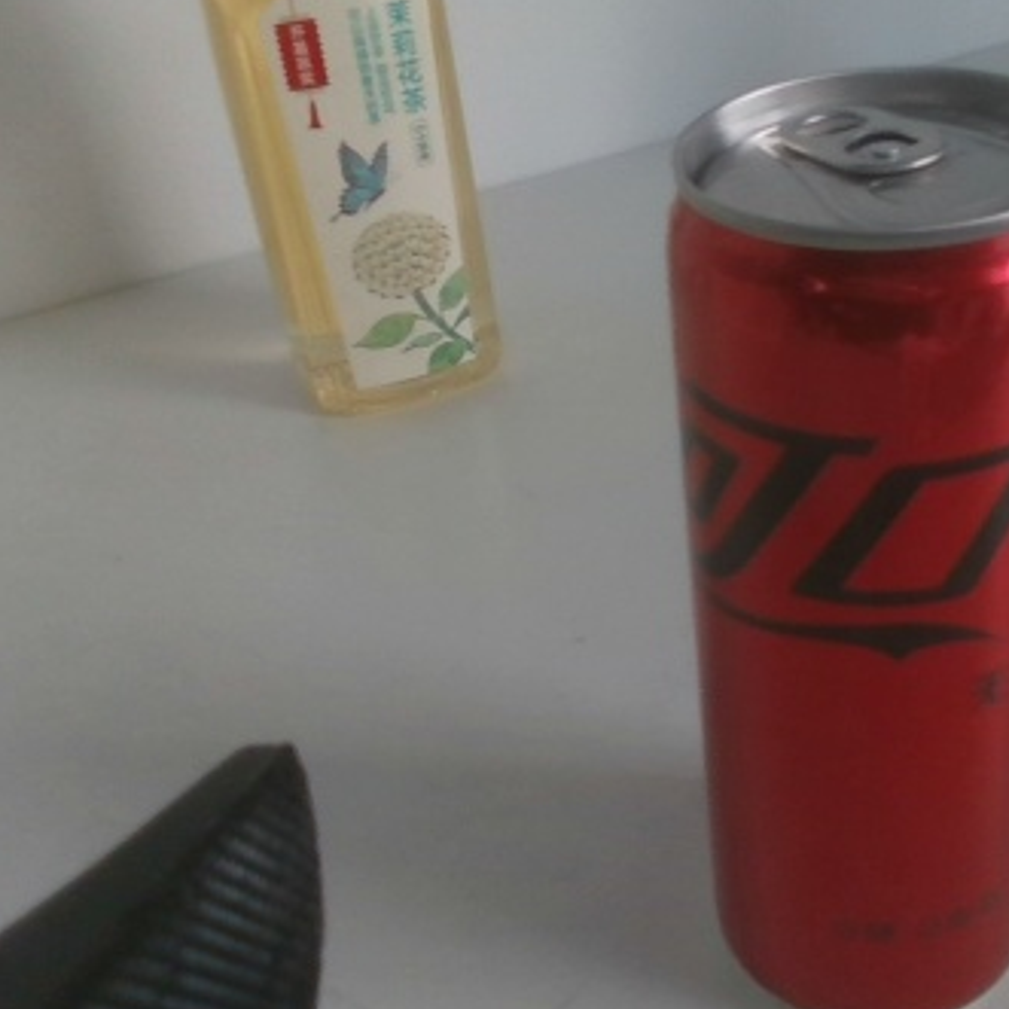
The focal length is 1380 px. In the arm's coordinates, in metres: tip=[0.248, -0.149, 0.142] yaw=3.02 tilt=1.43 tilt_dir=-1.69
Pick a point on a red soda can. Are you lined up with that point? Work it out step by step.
Red soda can: pixel (891, 214)
Going straight down, the gripper lands: below the picture
Gap right in the picture ≈ 0.020 m
Gap up in the picture ≈ 0.062 m
Picture right, in the arm's axes = (cos(yaw), sin(yaw)) = (cos(3.02), sin(3.02)) = (-0.993, 0.121)
Picture up, in the arm's axes = (-sin(yaw), cos(yaw)) = (-0.121, -0.993)
Move = gap right * picture right + gap up * picture up = 0.020 * (-0.993, 0.121) + 0.062 * (-0.121, -0.993) = (-0.027, -0.059) m
New position = tip + move = (0.248, -0.149) + (-0.027, -0.059) = (0.221, -0.208) m
Length of the move = sqrt((-0.027)^2 + (-0.059)^2) = 0.065 m
Lined up (within 0.02 m)? 0.065 >= 0.02, so no
